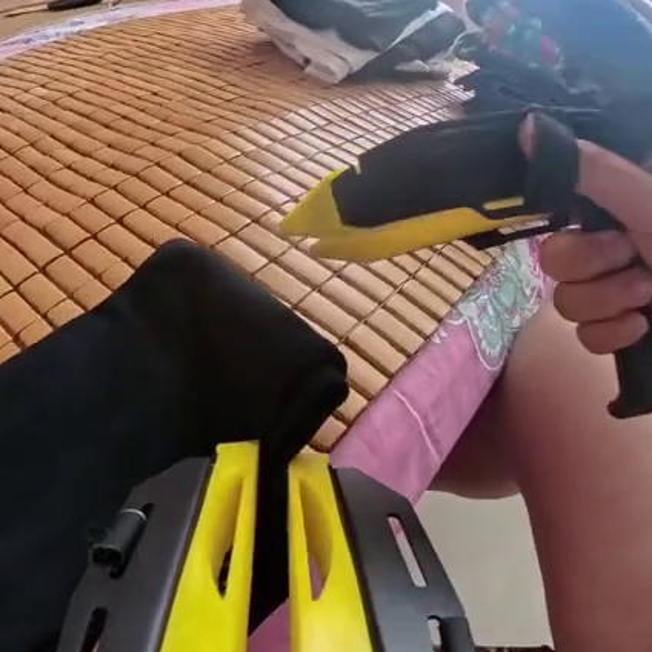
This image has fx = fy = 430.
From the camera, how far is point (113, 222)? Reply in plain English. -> Point (113, 222) sits 33 centimetres from the camera.
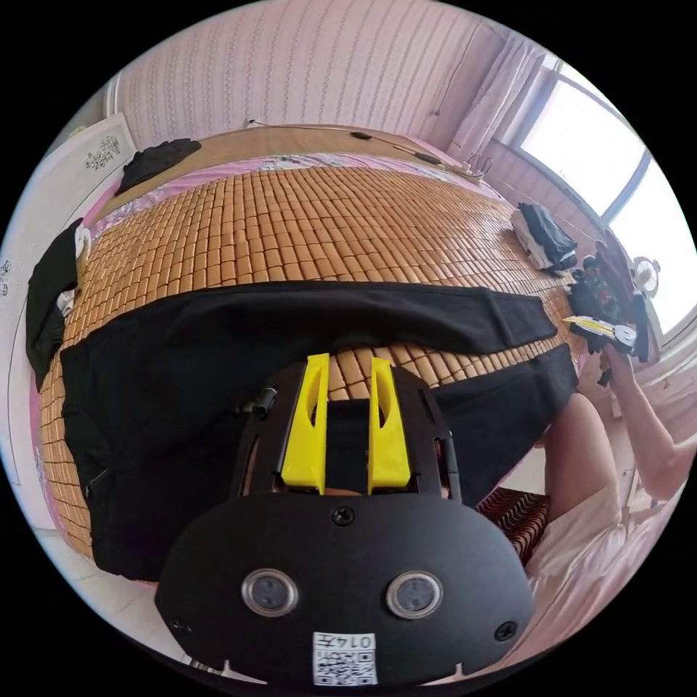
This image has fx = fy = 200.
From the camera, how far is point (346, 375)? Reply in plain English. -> Point (346, 375) sits 25 centimetres from the camera.
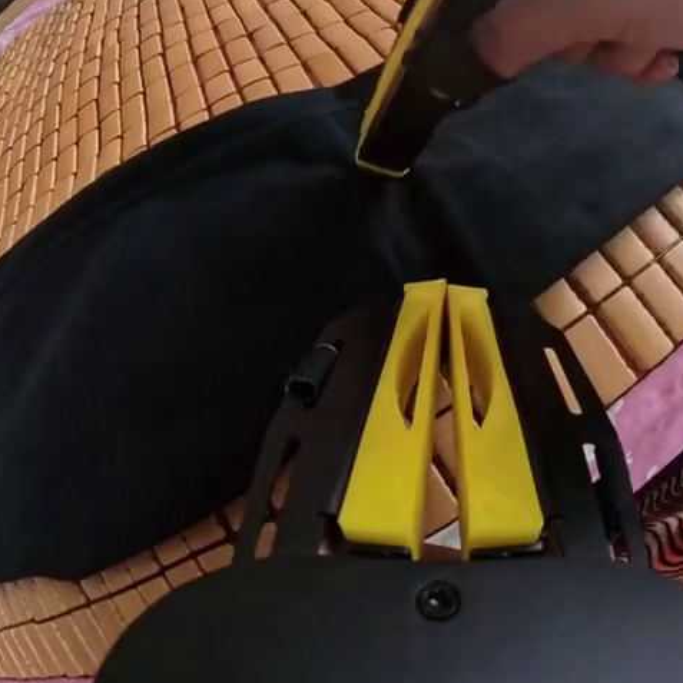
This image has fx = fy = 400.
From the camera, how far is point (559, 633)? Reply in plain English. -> Point (559, 633) sits 4 centimetres from the camera.
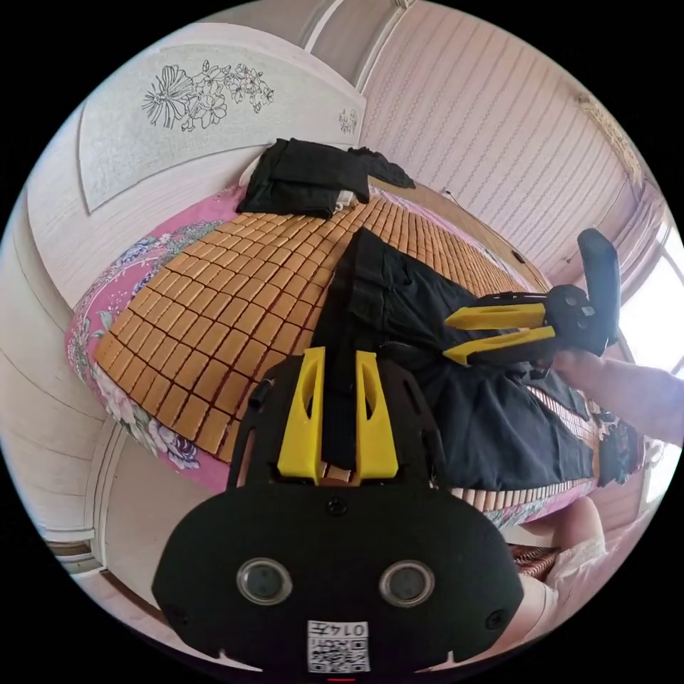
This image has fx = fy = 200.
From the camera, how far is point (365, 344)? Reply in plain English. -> Point (365, 344) sits 22 centimetres from the camera.
